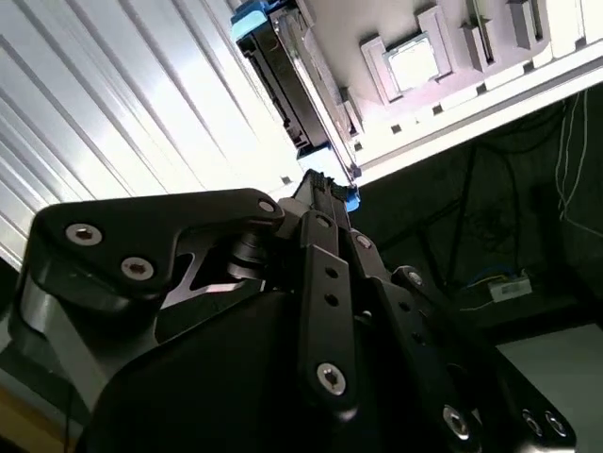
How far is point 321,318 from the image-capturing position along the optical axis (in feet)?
0.25

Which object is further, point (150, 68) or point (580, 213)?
point (580, 213)

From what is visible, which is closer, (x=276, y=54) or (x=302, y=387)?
(x=302, y=387)

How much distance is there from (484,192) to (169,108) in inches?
47.10

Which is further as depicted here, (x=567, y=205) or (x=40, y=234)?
(x=567, y=205)

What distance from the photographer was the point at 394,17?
0.29m

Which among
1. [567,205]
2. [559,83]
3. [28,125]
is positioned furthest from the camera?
[567,205]

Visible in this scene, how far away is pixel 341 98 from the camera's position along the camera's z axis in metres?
0.32

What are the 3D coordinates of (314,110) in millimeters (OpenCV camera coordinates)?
(7, -59, 193)

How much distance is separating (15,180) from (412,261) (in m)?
1.29

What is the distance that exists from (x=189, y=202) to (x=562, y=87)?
35.9cm

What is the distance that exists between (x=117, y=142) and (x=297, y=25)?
0.24 m

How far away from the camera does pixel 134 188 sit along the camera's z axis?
0.40 meters

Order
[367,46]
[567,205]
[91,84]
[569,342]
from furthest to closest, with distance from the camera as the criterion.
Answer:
1. [569,342]
2. [567,205]
3. [91,84]
4. [367,46]

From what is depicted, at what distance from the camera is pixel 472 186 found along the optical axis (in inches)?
49.84

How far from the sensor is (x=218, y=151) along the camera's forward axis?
1.229 ft

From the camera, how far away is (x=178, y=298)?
0.314 ft

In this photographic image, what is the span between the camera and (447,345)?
10.2 centimetres

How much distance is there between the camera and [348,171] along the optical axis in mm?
213

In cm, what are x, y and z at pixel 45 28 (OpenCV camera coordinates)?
(-22.1, -17.0, 32.0)

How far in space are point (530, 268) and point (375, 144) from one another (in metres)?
1.37

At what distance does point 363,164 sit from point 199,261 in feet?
0.98

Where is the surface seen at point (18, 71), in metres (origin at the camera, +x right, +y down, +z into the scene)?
(-0.261, -0.142, 0.341)
